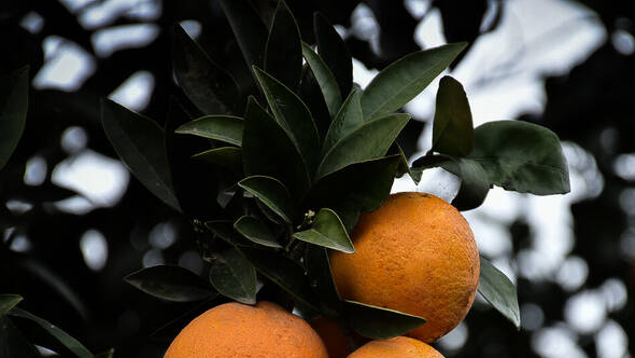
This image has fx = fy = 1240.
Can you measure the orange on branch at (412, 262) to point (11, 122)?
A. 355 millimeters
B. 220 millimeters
B. 220 millimeters
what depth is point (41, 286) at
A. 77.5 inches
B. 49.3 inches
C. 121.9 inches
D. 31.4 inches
D. 31.4 inches
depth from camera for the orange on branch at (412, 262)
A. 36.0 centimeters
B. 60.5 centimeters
B. 60.5 centimeters
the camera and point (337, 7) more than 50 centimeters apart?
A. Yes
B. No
A. Yes
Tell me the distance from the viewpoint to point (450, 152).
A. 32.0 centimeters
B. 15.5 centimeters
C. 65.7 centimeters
C. 65.7 centimeters
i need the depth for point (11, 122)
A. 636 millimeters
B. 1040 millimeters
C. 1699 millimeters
A. 636 millimeters
